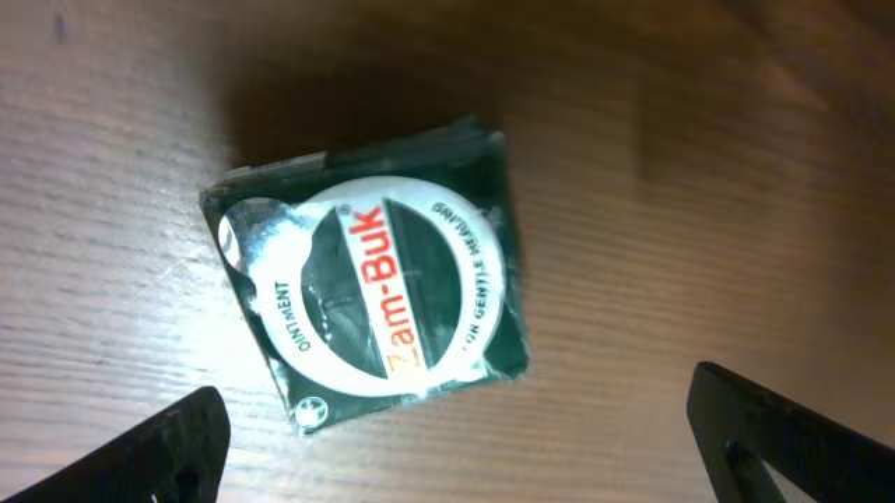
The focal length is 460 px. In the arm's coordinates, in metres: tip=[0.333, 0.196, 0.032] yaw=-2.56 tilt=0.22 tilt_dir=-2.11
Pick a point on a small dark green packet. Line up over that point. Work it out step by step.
Small dark green packet: at (365, 235)
Spot straight below the gripper: (433, 384)
Offset right in the image: about -0.013 m
Offset up in the image: about 0.036 m
Image right, in the arm's axes = (cos(yaw), sin(yaw)) = (cos(-2.56), sin(-2.56)) = (-0.836, -0.549)
Image up, in the arm's axes = (-sin(yaw), cos(yaw)) = (0.549, -0.836)
Move = offset right * image right + offset up * image up = -0.013 * (-0.836, -0.549) + 0.036 * (0.549, -0.836) = (0.031, -0.023) m
New position = tip + move = (0.333, 0.196) + (0.031, -0.023) = (0.364, 0.173) m
Distance to move = sqrt(0.031^2 + (-0.023)^2) = 0.039 m
Lined up already (within 0.02 m)? 0.039 >= 0.02, so no
